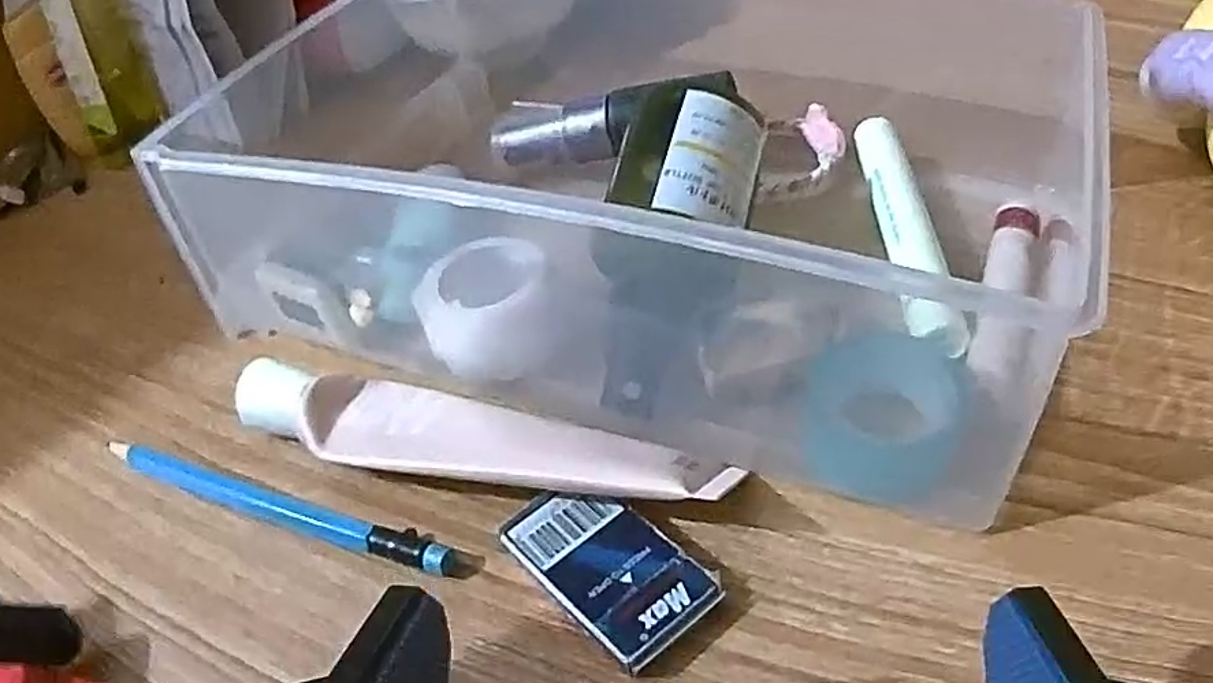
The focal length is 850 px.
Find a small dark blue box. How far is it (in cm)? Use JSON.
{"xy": [617, 581], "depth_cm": 18.2}
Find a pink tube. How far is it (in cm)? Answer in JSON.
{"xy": [479, 426], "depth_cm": 21.1}
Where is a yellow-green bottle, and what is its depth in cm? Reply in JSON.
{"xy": [82, 13], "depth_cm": 30.6}
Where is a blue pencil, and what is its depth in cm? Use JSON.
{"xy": [278, 507], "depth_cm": 20.2}
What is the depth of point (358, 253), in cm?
20.1
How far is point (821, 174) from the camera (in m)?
0.286
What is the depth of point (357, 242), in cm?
19.8
